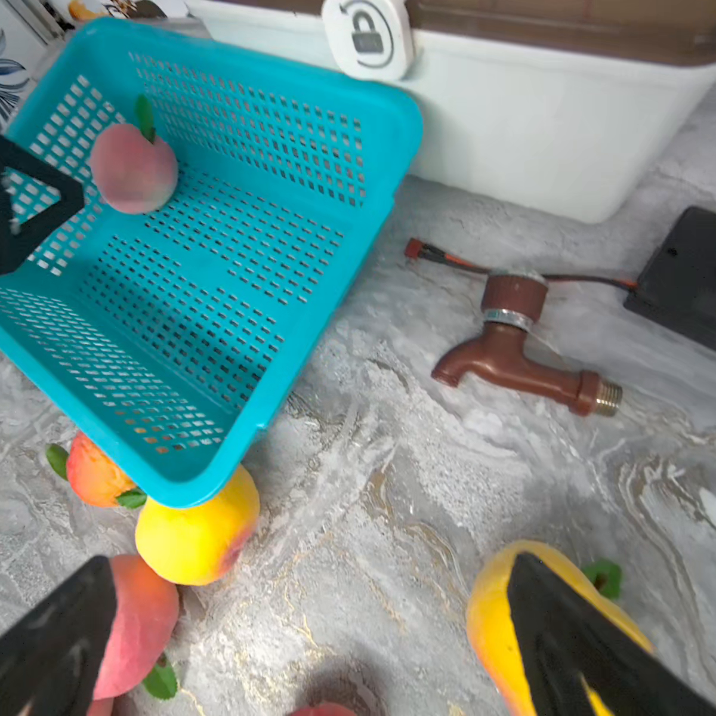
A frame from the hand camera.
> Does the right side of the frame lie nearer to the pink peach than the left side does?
no
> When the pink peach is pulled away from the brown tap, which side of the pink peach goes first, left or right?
left
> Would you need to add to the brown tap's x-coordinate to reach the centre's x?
no
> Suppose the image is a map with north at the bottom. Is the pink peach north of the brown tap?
no
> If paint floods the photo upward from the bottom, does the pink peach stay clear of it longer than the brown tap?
yes
